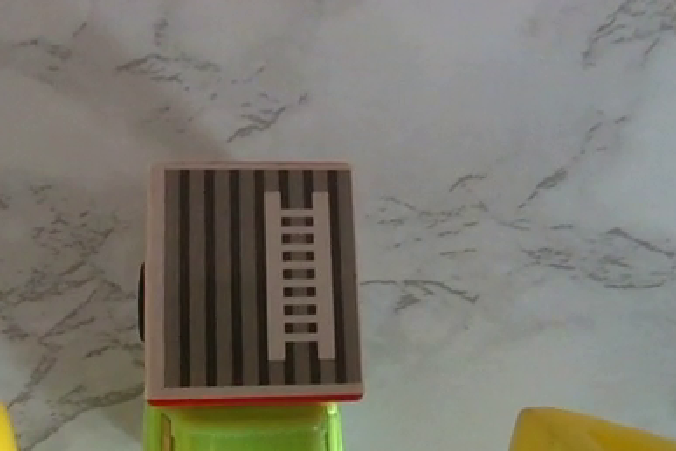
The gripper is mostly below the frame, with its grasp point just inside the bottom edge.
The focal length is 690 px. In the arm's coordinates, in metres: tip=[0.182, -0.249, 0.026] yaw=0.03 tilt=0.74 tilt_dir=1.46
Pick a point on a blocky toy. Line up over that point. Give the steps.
Blocky toy: pixel (248, 287)
Going straight down, the gripper lands at: (263, 441)
Error right in the picture: about -0.003 m
Error up in the picture: about 0.018 m
Picture right, in the arm's axes = (cos(yaw), sin(yaw)) = (cos(0.03), sin(0.03)) = (1.000, 0.030)
Picture up, in the arm's axes = (-sin(yaw), cos(yaw)) = (-0.030, 1.000)
Move = error right * picture right + error up * picture up = -0.003 * (1.000, 0.030) + 0.018 * (-0.030, 1.000) = (-0.004, 0.018) m
Target = tip + move = (0.182, -0.249) + (-0.004, 0.018) = (0.178, -0.231) m
Length of the move = sqrt((-0.004)^2 + 0.018^2) = 0.018 m
Lined up before the move (within 0.02 m)? 0.018 < 0.02, so yes
